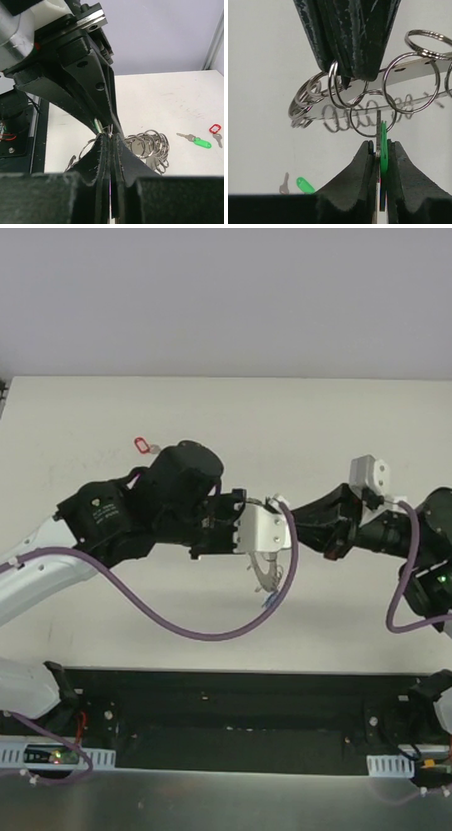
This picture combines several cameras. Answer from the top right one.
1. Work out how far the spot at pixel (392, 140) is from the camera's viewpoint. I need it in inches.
16.7 inches.
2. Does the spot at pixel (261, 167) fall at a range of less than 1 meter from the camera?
Yes.
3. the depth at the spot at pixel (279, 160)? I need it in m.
0.576 meters.
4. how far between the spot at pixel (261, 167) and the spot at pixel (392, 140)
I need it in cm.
31.6 centimeters.
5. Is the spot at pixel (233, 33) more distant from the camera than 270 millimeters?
Yes.
